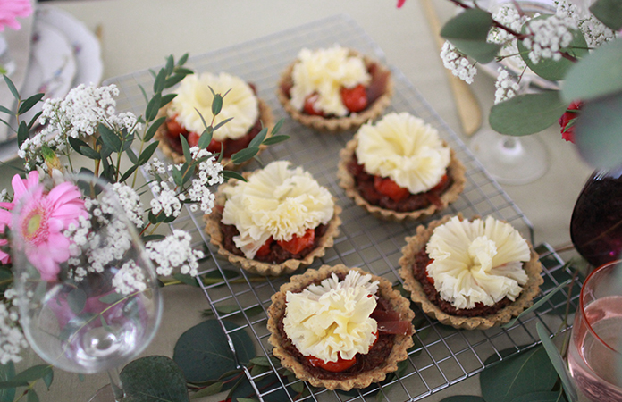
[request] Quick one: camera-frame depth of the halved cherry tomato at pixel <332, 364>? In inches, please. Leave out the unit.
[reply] 20.1
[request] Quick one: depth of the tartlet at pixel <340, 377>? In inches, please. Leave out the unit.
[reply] 20.2
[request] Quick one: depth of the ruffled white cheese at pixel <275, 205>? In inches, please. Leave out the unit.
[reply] 23.0
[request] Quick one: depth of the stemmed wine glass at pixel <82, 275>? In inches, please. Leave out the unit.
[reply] 16.6
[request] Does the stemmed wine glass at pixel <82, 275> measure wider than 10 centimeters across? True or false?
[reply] false
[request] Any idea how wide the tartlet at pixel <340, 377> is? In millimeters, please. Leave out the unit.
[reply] 101
